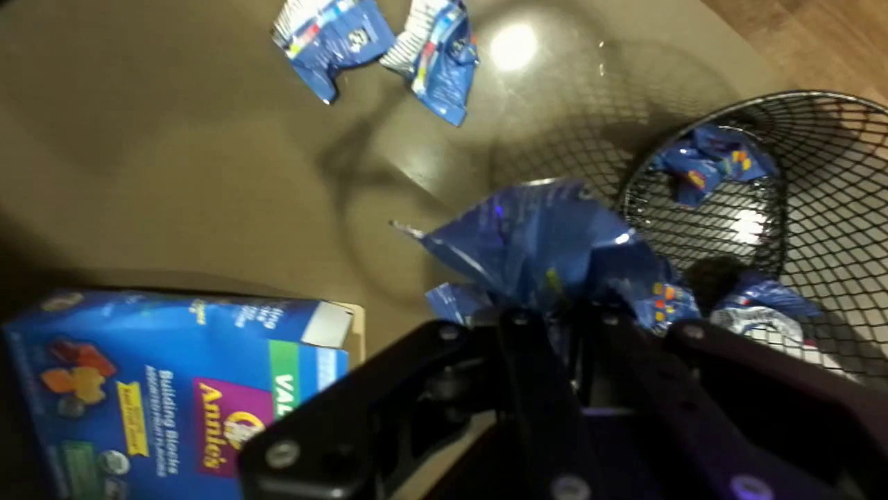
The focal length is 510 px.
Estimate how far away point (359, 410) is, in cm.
9.4
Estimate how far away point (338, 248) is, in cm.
40.0
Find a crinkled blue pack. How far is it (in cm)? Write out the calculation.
Position in the image: (713, 157)
Edge pixels: (698, 127), (720, 182)
Span in the image = √((720 - 698)² + (182 - 127)²) = 59 px
Real span ≈ 4.0 cm
Depth = focal length × real span / span in the image = 510 × 4.0 / 59 = 34.6 cm
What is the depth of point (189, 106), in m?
0.382
